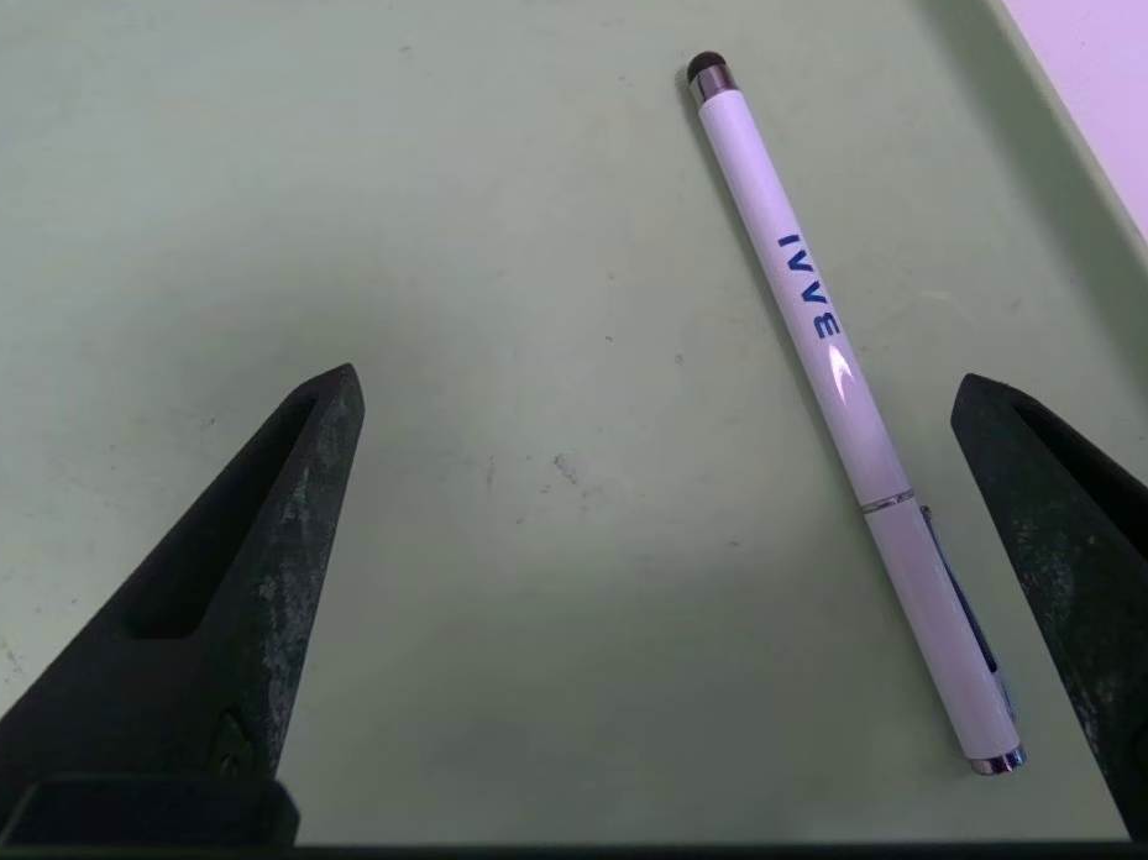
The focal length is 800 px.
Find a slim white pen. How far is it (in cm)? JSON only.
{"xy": [843, 379], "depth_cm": 14.2}
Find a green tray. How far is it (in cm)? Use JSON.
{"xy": [176, 157], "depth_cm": 16.6}
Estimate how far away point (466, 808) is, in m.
0.141
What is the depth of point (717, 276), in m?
0.154
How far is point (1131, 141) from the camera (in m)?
0.154
